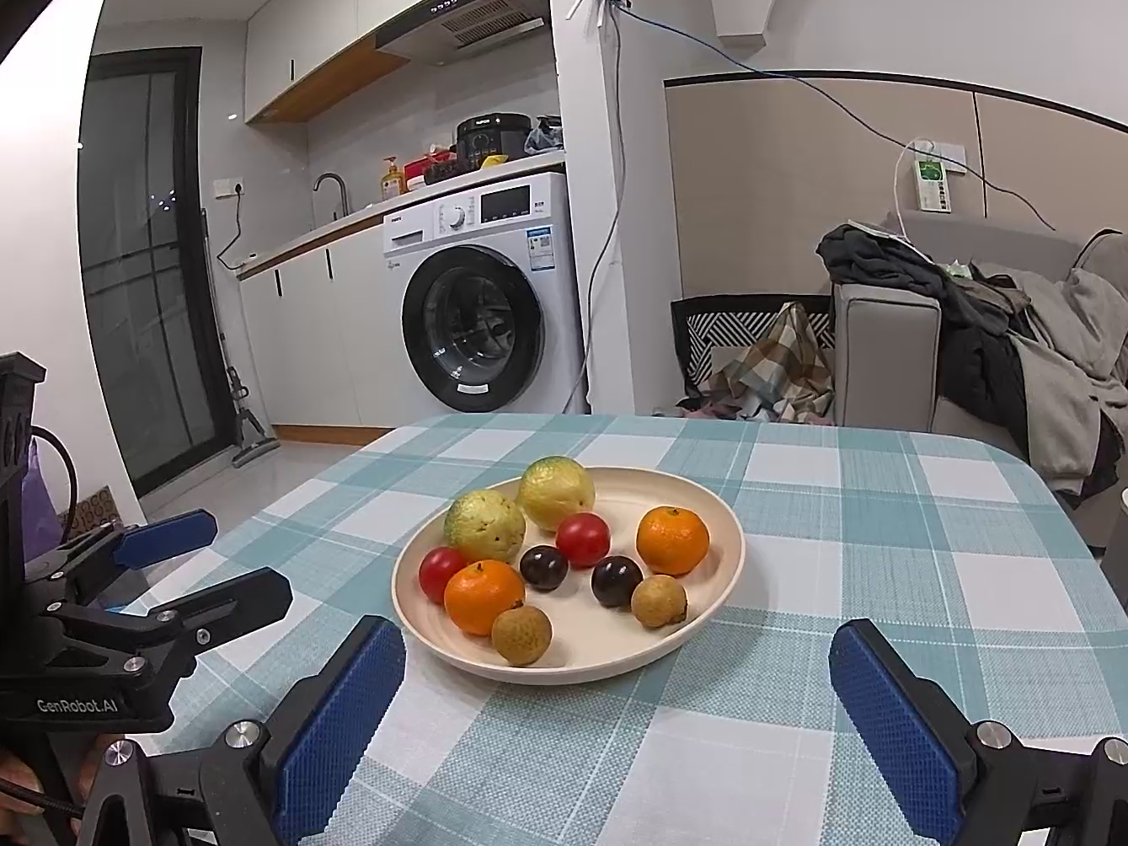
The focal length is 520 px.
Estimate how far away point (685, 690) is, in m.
0.218
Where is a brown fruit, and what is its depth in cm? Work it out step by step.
Location: (660, 600)
Endpoints: (631, 609), (684, 592)
Span in pixels = √((684 − 631)² + (609 − 592)²) = 56 px
True span ≈ 2.7 cm
Depth = focal length × true span ÷ span in pixels = 520 × 2.7 ÷ 56 = 25.1 cm
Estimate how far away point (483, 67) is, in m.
1.531
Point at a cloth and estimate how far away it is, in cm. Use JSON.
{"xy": [688, 821], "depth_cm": 15.8}
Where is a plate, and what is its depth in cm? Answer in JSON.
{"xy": [595, 642], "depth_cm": 24.5}
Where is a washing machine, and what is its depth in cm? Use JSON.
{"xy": [483, 292], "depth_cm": 140.3}
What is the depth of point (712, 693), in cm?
21.4
